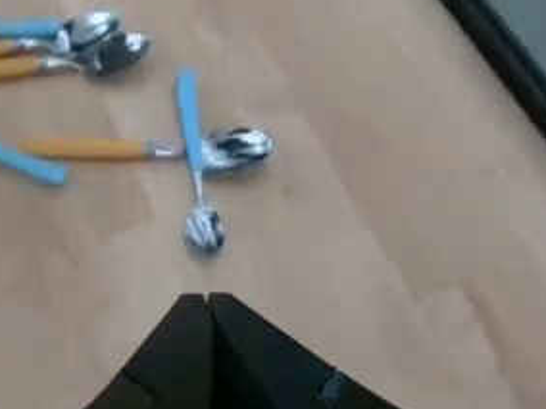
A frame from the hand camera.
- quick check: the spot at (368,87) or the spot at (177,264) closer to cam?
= spot at (177,264)
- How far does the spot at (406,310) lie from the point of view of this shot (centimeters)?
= 45.7
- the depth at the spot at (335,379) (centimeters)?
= 7.6
